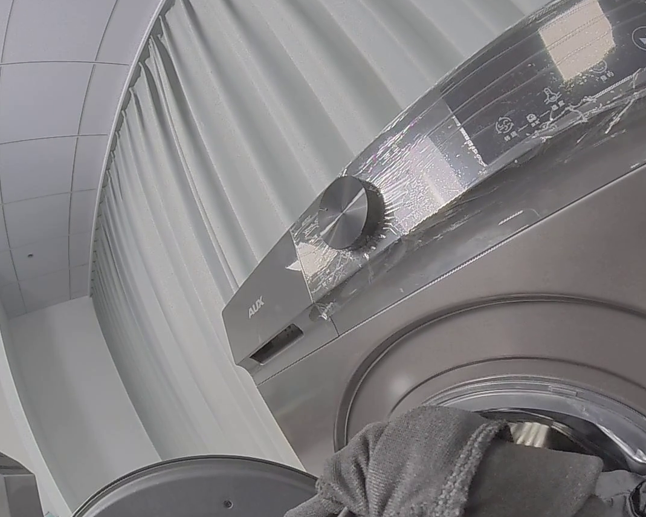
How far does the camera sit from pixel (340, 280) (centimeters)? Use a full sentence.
The distance from the camera to pixel (340, 280) is 27.8cm.
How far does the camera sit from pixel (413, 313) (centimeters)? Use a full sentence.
The distance from the camera to pixel (413, 313) is 24.1cm.
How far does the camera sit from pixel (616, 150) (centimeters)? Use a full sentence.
The distance from the camera to pixel (616, 150) is 13.3cm.
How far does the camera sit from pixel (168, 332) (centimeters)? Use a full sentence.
The distance from the camera to pixel (168, 332) is 197.8cm.
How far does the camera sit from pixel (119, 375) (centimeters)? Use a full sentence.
The distance from the camera to pixel (119, 375) is 358.5cm.
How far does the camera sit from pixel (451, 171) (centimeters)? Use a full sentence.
The distance from the camera to pixel (451, 171) is 20.3cm.
